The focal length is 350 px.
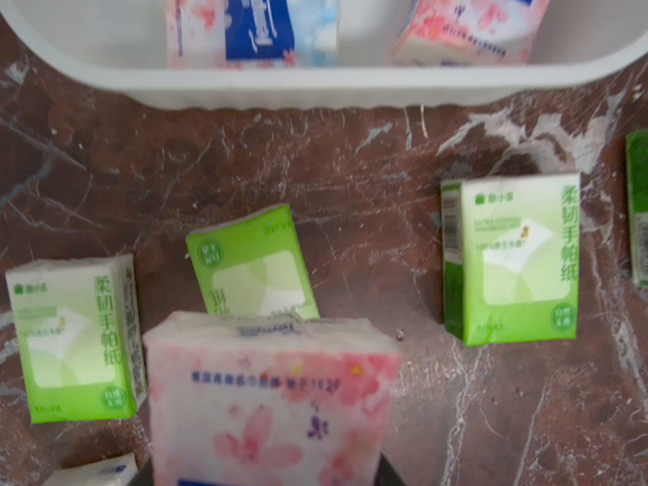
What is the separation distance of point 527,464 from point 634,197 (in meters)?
0.146

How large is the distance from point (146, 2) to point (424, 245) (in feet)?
0.599

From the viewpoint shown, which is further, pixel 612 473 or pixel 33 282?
pixel 612 473

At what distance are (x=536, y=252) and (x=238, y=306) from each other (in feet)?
0.451

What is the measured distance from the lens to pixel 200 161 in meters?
0.180

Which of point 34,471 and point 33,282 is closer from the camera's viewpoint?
point 33,282

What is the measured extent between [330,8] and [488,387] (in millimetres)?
198

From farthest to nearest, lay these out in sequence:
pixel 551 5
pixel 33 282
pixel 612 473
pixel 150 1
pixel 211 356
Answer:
1. pixel 612 473
2. pixel 551 5
3. pixel 150 1
4. pixel 33 282
5. pixel 211 356

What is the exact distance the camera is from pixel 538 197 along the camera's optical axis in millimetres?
177

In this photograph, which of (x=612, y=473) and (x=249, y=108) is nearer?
(x=249, y=108)

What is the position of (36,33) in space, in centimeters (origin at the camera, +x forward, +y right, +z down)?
(10.8, -9.7, -6.7)

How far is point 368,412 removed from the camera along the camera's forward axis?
0.224 feet

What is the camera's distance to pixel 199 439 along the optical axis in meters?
0.062

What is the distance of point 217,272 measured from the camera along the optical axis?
157 millimetres

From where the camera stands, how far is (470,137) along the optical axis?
20.2 centimetres

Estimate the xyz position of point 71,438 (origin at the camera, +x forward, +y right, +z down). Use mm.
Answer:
(175, -144, 105)

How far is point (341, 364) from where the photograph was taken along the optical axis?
0.219 ft

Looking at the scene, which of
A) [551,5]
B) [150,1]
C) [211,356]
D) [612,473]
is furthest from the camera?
[612,473]

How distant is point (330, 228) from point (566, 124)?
13.1cm

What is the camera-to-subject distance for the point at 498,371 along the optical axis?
21.2 cm

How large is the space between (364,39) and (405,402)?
0.595 feet

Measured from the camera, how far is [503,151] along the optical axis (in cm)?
20.5

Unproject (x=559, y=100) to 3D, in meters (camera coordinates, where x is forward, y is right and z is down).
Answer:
(0.208, 0.117, -0.068)
